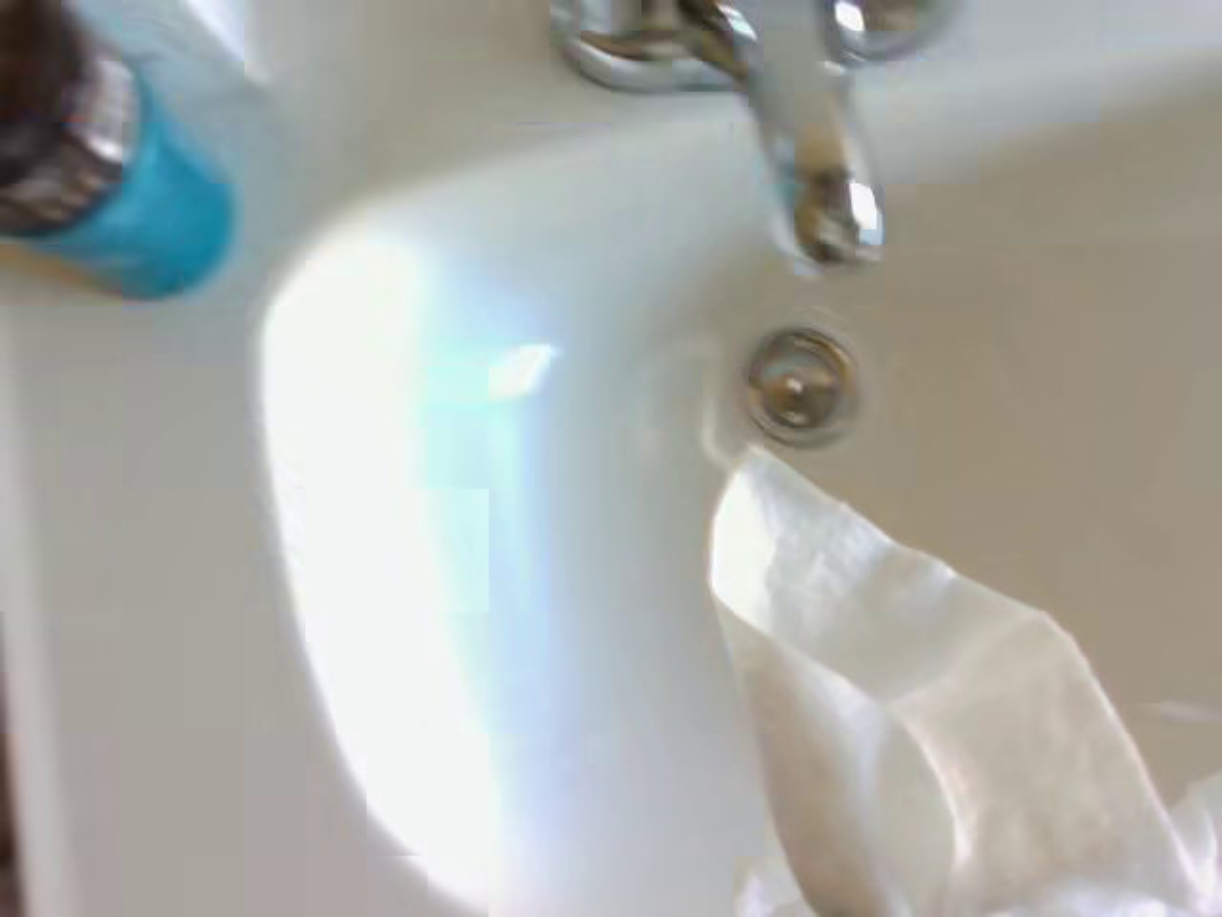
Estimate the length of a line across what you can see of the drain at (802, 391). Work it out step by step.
Real size ≈ 5.3 cm
Edge pixels: (802, 329), (802, 446)
Apparent size = 446 − 329 = 117 px
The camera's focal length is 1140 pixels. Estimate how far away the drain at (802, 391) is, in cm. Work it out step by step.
Depth = focal length × real size ÷ apparent size = 1140 × 5.3 ÷ 117 = 51.6 cm
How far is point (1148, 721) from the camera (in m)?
0.474
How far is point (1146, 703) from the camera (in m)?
0.475
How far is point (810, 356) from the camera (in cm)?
51.8
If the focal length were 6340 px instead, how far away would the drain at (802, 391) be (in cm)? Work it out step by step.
Depth = focal length × real size ÷ apparent size = 6340 × 5.3 ÷ 117 = 287.2 cm
